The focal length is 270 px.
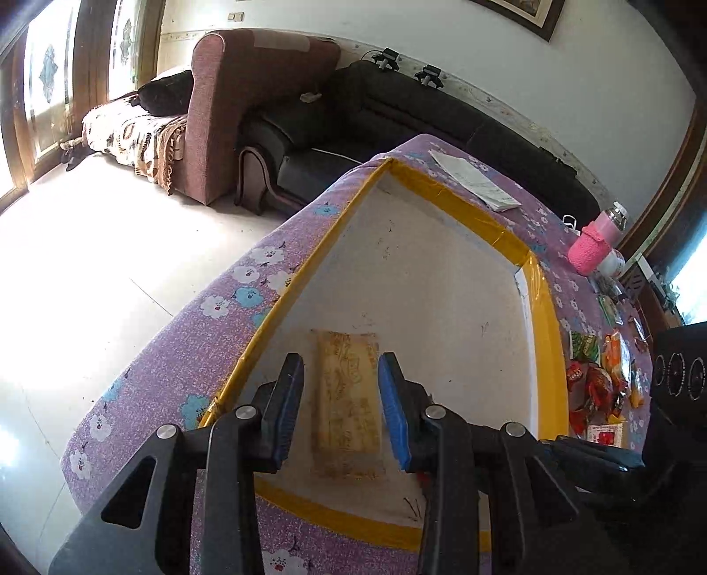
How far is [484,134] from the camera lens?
1.105m

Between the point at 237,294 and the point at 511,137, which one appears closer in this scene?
the point at 237,294

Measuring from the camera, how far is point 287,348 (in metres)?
0.143

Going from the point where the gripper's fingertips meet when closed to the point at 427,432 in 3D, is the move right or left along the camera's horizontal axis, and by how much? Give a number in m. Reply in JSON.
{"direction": "right", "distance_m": 0.026}

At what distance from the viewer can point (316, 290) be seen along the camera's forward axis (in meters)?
0.173

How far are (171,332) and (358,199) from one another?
173 mm

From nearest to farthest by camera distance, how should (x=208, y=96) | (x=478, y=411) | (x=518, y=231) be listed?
1. (x=478, y=411)
2. (x=518, y=231)
3. (x=208, y=96)

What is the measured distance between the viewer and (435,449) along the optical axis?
0.062m

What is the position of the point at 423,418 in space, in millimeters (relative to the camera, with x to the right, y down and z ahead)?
(25, 38, 73)

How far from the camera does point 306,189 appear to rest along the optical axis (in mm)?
1080

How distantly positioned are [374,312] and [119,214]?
60.70 inches

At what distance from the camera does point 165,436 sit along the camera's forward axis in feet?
0.200

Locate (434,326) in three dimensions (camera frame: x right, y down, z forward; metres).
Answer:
(0.072, 0.028, 0.199)

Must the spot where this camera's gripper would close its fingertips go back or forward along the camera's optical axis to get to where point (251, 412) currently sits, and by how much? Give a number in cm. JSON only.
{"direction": "back", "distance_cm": 5.3}

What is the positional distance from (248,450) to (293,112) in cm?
133.1

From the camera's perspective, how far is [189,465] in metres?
0.061

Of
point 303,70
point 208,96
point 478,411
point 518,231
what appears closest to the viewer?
point 478,411

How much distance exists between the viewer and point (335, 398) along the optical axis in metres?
0.135

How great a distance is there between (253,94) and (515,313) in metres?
1.265

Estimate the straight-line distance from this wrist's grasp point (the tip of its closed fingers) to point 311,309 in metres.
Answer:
0.045

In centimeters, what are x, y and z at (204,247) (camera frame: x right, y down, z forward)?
(-60.5, -19.4, 110.4)

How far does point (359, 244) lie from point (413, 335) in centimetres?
8.3

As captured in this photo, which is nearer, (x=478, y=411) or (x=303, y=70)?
(x=478, y=411)

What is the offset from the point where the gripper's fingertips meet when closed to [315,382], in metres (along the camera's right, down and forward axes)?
(-0.013, 0.014, 0.008)

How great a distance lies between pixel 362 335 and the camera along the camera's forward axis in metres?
0.165

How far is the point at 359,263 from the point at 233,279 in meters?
0.093
